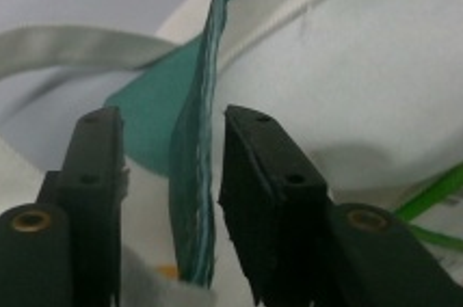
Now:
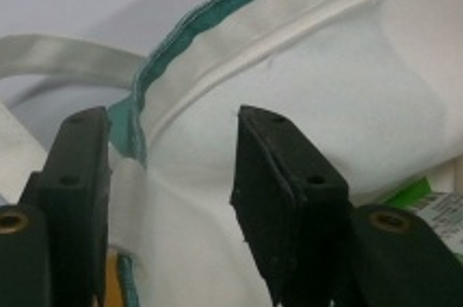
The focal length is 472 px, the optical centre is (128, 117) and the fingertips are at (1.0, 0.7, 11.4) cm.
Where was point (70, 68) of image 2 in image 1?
[65, 57]
